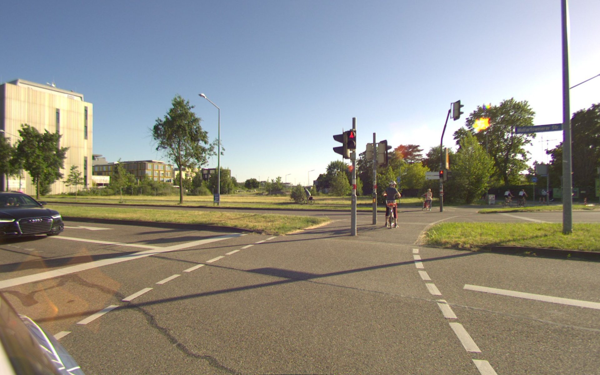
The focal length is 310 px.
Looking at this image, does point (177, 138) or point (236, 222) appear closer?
point (236, 222)

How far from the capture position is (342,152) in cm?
937

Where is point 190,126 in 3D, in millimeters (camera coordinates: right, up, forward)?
(-10729, 5972, 31799)

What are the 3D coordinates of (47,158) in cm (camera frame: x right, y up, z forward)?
(-3680, 408, 4620)

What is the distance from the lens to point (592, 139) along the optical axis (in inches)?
1869

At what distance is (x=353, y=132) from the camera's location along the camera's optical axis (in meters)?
9.12

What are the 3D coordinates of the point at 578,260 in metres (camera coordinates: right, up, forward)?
(5.40, -1.36, 5.93)

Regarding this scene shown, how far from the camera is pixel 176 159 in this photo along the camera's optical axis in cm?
3271

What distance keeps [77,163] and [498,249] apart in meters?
93.6

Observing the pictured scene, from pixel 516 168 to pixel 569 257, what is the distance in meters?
71.2

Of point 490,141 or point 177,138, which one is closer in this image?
point 177,138

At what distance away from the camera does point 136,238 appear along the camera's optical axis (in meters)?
9.57

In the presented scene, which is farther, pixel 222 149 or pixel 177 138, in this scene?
pixel 222 149

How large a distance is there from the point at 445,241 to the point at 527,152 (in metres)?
72.6

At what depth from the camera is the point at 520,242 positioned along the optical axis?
705 centimetres

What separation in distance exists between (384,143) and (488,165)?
25801mm

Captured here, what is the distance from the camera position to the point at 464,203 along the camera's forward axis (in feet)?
107

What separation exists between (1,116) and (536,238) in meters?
91.6

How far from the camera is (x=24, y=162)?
144 ft

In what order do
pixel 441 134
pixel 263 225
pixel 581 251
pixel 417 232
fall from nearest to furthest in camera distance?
pixel 581 251, pixel 417 232, pixel 263 225, pixel 441 134

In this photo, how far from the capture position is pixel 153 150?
34.8 metres

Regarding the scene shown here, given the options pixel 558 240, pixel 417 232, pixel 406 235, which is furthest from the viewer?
pixel 417 232

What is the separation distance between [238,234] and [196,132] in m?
25.0
